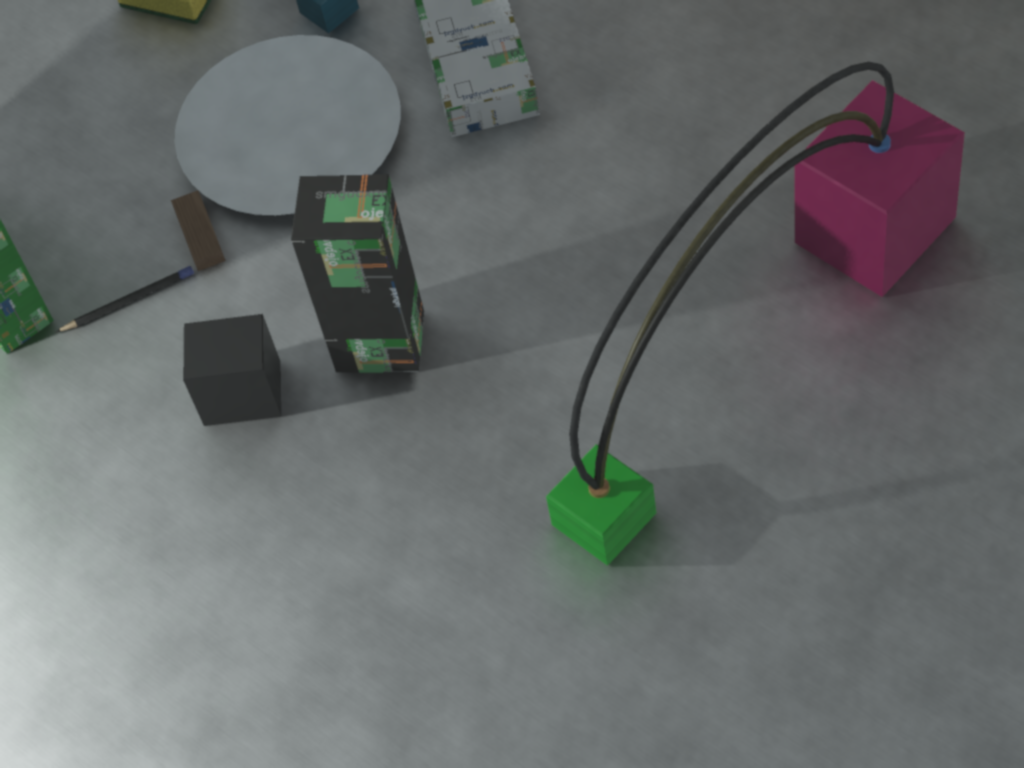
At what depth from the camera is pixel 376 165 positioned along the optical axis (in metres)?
1.978

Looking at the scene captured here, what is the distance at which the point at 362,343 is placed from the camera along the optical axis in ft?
6.028

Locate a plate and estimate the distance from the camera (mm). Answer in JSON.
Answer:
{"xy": [285, 121], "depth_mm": 2034}

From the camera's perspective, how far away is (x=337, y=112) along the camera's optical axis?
80.04 inches

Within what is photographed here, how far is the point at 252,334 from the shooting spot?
5.969 feet

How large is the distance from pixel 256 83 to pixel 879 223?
0.636 meters

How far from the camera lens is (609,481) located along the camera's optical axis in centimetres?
173.2

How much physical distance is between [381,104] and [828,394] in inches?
20.36

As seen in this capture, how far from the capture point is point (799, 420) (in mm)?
1803

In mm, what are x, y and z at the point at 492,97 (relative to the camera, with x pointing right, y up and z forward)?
(-18, 262, 1974)

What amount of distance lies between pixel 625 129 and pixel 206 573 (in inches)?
22.34

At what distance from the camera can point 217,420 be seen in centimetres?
186.0

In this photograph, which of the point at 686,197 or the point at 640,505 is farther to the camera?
the point at 686,197

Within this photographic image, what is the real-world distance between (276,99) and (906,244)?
61.9cm

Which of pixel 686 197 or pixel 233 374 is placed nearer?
pixel 233 374

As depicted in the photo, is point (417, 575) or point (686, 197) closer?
point (417, 575)

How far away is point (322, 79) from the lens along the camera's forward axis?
6.742ft

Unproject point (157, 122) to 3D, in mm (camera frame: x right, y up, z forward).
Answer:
(-338, 250, 2057)
